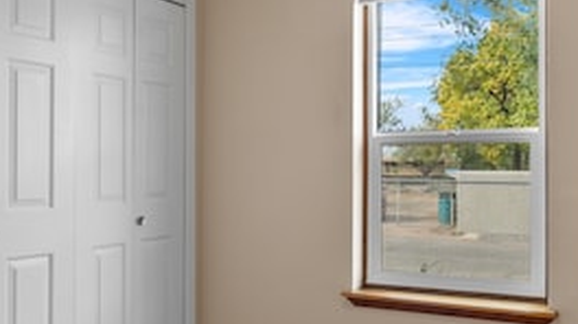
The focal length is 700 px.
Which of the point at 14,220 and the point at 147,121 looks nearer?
the point at 14,220

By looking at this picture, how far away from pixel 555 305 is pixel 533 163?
64cm

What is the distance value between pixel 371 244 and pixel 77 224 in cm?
144

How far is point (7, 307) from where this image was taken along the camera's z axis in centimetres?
286

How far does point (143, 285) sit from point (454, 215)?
160 centimetres

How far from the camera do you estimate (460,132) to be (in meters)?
3.36

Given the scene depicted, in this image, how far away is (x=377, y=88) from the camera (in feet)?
11.8

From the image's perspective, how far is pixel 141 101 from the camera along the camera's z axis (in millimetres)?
3578

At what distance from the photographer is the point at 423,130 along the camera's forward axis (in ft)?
11.4

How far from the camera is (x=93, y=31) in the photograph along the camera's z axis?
10.8 ft

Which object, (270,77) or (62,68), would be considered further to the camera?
(270,77)

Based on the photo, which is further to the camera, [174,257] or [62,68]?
[174,257]

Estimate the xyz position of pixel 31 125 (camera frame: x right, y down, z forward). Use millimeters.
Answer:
(-1076, -150, 2969)

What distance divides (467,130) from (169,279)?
1.74 metres

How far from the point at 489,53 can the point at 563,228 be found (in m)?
0.89

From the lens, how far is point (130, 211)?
3.51 metres

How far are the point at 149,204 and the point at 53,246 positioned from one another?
66 centimetres

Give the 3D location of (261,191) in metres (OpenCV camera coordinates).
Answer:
(-0.15, 0.16, 3.80)

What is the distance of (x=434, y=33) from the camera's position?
11.4 ft

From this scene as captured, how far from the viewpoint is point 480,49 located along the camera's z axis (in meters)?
3.35

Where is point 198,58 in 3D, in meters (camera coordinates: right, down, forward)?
(-0.51, -0.58, 3.97)
